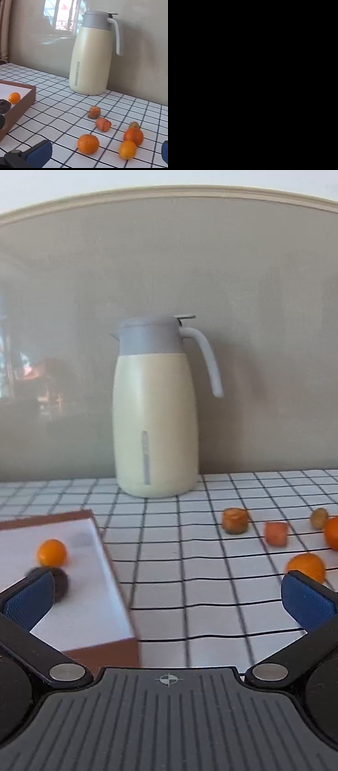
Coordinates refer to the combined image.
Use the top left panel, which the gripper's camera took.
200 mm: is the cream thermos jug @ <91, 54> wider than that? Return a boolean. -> false
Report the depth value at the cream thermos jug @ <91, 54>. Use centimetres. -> 51.6 cm
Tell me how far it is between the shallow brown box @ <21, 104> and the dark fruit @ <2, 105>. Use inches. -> 2.0 in
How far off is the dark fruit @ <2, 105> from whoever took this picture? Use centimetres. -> 35.8 cm
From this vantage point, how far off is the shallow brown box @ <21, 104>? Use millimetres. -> 364 mm
